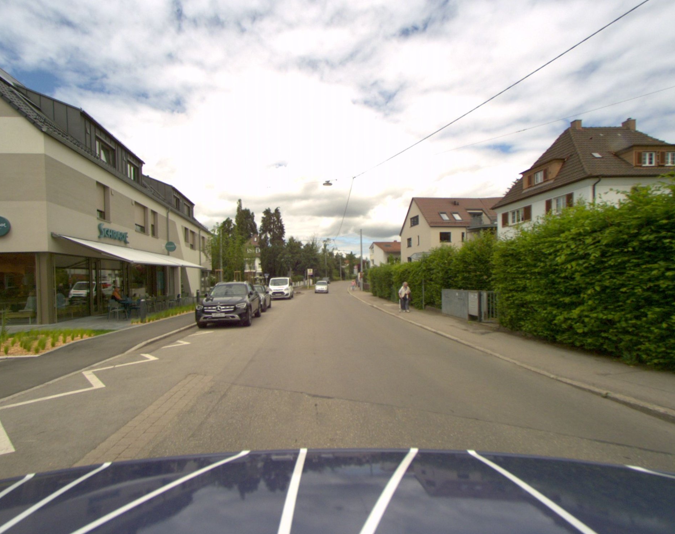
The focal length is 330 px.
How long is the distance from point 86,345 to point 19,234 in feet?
19.7

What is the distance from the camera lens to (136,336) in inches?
371

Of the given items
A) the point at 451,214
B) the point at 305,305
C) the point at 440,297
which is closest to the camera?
the point at 440,297

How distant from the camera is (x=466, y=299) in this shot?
1280cm

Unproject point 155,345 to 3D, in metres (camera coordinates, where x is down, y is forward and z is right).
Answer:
(2.14, 8.38, -5.02)

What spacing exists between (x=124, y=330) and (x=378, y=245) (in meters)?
68.5

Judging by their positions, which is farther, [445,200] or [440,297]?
[445,200]

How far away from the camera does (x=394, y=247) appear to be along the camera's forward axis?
75102mm

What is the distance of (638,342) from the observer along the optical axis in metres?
6.08

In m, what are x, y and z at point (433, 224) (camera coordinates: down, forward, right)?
(-5.30, 43.94, 11.90)

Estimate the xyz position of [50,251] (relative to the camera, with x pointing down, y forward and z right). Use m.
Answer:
(-0.55, 10.80, -10.40)

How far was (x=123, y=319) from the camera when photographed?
13408 millimetres

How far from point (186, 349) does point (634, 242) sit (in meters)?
9.38

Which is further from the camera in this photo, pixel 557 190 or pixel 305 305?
pixel 557 190

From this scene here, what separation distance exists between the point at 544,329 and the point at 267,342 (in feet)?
22.9

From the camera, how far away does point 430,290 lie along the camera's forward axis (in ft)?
53.6

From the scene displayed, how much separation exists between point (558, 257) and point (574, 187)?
20.2 m

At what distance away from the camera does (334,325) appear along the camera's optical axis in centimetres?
1262

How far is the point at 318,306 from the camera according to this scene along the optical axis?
71.8 ft

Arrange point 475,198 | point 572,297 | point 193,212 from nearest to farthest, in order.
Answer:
point 572,297, point 193,212, point 475,198

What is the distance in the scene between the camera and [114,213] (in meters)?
15.4

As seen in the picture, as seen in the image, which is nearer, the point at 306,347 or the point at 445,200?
the point at 306,347

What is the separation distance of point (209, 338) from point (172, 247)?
49.2 feet
